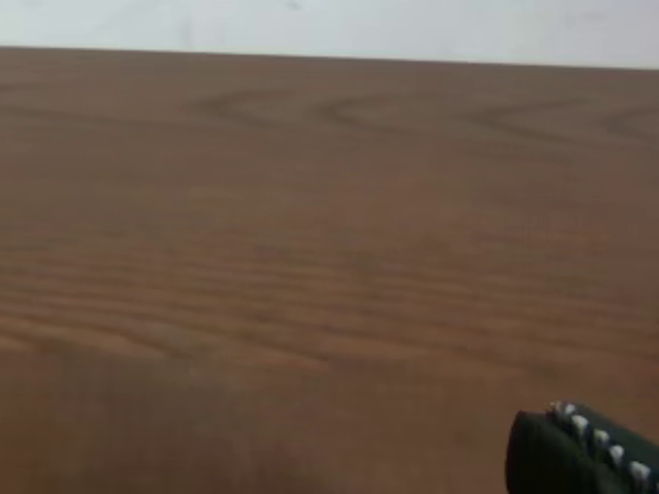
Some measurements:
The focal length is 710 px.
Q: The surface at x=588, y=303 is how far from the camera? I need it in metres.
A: 0.380 m
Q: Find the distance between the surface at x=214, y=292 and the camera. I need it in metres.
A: 0.351 m
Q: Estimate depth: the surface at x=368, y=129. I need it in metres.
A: 0.503 m
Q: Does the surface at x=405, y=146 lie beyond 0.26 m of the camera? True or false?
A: true
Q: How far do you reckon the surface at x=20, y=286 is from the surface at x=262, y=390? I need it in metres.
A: 0.134 m
